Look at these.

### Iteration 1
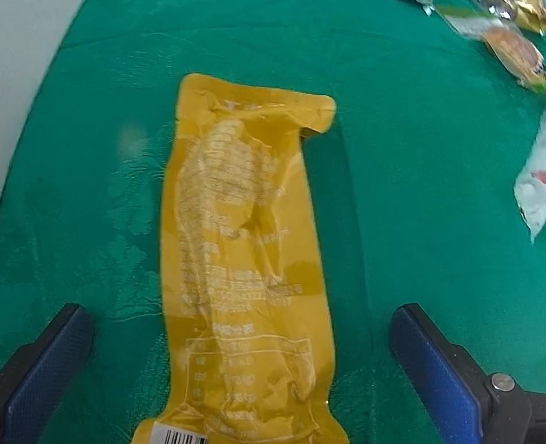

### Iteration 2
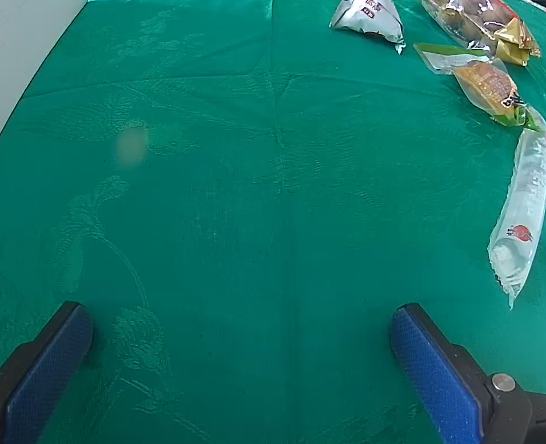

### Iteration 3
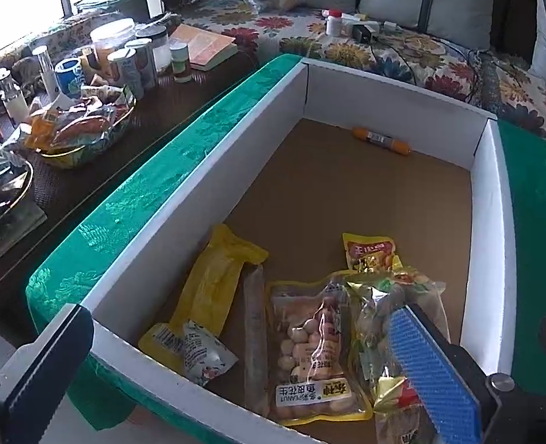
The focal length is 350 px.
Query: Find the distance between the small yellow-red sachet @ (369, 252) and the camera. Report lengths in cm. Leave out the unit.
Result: 36.8
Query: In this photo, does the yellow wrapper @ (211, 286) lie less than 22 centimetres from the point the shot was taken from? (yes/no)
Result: no
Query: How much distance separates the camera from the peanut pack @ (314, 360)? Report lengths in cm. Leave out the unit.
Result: 26.8
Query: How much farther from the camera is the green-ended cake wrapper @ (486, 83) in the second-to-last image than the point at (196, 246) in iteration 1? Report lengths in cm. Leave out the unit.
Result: 7.7
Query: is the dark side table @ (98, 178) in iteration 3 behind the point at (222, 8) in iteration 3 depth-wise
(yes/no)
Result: no
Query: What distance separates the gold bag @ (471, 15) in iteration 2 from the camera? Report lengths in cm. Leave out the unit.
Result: 22.4
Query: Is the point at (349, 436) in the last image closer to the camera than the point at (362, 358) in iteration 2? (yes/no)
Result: no
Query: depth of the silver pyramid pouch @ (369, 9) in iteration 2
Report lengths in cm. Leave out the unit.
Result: 20.8
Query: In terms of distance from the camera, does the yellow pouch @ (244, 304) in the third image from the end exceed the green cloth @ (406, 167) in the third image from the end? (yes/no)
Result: no
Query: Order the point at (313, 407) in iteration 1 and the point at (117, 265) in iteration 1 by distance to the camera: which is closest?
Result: point at (313, 407) in iteration 1
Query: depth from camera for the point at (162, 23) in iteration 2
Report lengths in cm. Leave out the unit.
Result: 22.3
